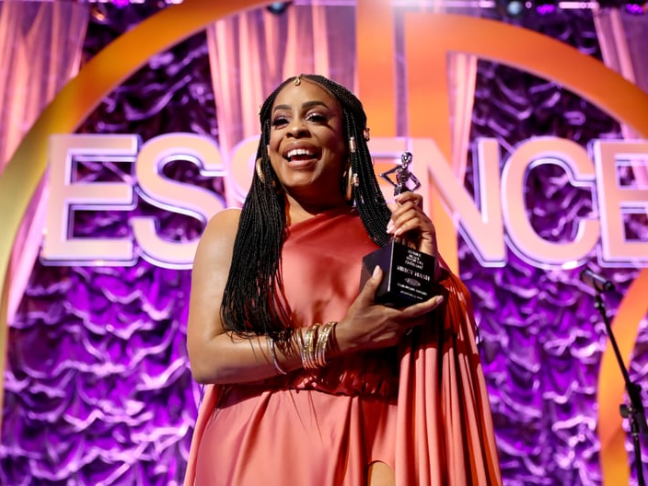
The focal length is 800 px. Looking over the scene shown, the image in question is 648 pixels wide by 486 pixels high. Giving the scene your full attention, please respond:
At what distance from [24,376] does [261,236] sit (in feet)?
9.14

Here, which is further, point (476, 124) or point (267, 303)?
point (476, 124)

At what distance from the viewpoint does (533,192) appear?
4325 millimetres

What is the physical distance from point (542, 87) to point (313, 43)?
1.33 m

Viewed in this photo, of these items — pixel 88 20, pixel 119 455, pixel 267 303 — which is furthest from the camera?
pixel 88 20

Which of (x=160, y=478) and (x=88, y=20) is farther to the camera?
(x=88, y=20)

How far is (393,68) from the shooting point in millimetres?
4142

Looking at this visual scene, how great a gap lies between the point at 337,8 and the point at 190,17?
33.2 inches

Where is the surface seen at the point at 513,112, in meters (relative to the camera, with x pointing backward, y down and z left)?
(-4.45, -0.73, -1.06)

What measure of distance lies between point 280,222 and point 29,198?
2.68 meters

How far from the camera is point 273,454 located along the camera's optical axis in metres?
1.40

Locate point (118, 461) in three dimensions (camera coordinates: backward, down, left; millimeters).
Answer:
(-3816, 1042, 980)

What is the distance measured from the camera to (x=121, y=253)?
3839mm

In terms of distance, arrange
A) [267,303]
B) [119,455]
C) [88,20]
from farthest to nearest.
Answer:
[88,20] > [119,455] > [267,303]

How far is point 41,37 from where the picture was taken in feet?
14.4

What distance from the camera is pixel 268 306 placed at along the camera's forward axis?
1.46 m

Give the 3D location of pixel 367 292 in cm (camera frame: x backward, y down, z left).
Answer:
(-132, 8, -7)

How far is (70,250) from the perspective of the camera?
379 cm

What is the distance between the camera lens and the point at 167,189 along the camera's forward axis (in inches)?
154

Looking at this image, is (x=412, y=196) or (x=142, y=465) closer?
(x=412, y=196)

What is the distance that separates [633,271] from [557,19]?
156 cm

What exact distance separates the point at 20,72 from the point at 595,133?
319 centimetres

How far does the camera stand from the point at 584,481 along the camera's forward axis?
3882 mm
